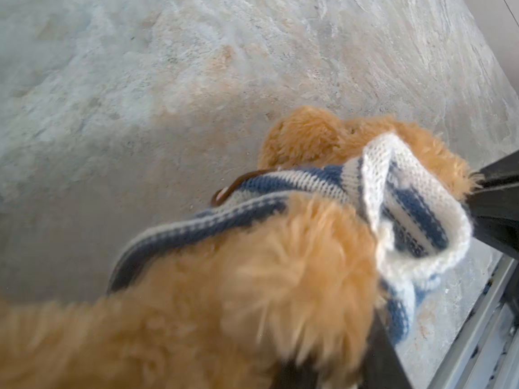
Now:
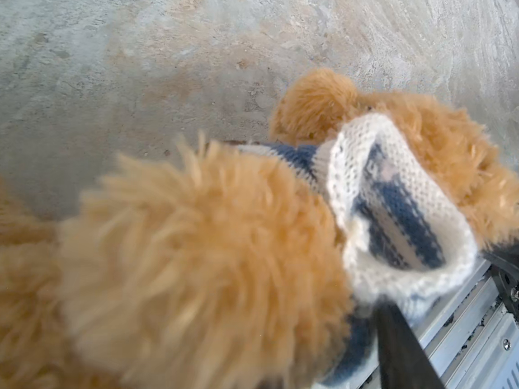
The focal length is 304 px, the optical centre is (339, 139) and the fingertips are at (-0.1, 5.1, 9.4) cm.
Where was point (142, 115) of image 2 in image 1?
[186, 169]
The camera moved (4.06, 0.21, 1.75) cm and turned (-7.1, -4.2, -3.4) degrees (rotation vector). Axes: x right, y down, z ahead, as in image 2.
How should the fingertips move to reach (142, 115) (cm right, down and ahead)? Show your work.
Same point in image 1: (186, 169)
Lens distortion: small
With the camera's turn undone = (186, 169) rotated by (7.1, 4.2, 3.4) degrees = (213, 123)
Shift in x = 213 - 142 = 71 px
Pixels from centre = 213 - 339 = -126 px
Depth = (focal length * move right - pixels from centre * move ahead) / shift = (304 * 4.06 - (-126) * 1.75) / 71 = (1234.24 - (-220.5)) / 71 = 1454.74 / 71 = 20.5 cm
Right of the camera = (x - centre x) * depth / focal length = (142 - 339) * 20.5 / 304 = -13.3 cm
Down from the camera = (y - centre y) * depth / focal length = (115 - 139) * 20.5 / 304 = -1.6 cm
Offset = (right, down, depth) - fingertips = (-13.3, -1.6, 20.5) - (-0.1, 5.1, 9.4) = (-13.2, -6.7, 11.1) cm
Between the fingers? no
